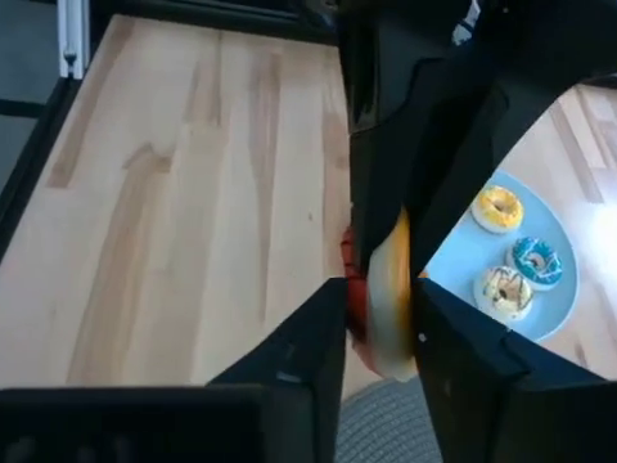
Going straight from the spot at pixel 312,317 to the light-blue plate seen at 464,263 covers 30.3 cm.
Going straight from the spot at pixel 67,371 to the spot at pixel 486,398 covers 28.7 cm.
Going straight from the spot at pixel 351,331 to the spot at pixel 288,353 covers 4.1 cm.
